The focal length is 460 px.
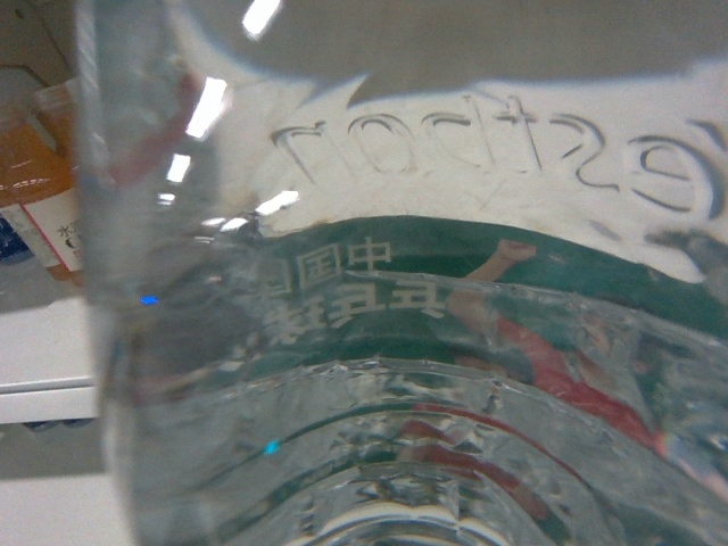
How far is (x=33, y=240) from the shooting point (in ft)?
1.64

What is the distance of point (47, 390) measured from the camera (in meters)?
0.38

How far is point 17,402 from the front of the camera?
0.38 meters

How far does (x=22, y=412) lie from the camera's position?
382mm

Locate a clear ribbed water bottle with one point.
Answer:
(432, 341)
